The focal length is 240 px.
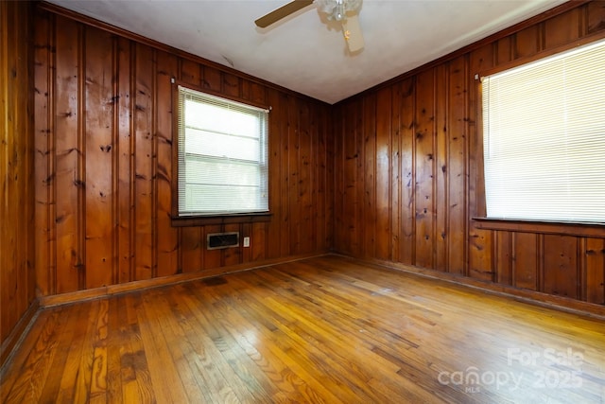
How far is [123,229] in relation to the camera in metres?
2.33

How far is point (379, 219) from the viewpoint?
3.38 meters

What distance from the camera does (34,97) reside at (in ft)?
6.37

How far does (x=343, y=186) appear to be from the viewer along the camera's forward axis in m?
3.90

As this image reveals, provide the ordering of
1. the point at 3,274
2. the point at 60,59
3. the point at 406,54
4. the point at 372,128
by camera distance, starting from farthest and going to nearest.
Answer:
1. the point at 372,128
2. the point at 406,54
3. the point at 60,59
4. the point at 3,274

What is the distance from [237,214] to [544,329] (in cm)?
291

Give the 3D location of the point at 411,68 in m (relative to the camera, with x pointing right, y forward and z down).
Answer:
(1.34, 2.94, -1.63)

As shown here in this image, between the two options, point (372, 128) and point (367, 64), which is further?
point (372, 128)

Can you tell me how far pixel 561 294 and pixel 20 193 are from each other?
13.7 ft

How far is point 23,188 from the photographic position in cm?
170

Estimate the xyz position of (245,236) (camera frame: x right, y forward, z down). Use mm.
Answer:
(-742, 3119, 442)

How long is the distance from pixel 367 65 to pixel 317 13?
1040 mm

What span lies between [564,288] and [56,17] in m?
4.84

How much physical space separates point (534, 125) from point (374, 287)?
2069 millimetres

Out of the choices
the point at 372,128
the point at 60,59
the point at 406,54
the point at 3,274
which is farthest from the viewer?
the point at 372,128

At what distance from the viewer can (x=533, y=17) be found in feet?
6.86

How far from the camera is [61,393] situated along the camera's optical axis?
111cm

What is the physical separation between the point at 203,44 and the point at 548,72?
322cm

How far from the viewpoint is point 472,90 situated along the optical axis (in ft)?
8.27

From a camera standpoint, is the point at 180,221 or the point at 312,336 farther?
the point at 180,221

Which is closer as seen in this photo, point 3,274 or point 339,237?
point 3,274

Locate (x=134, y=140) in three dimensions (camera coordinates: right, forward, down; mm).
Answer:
(-1666, 2387, -610)

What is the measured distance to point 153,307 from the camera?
6.58ft
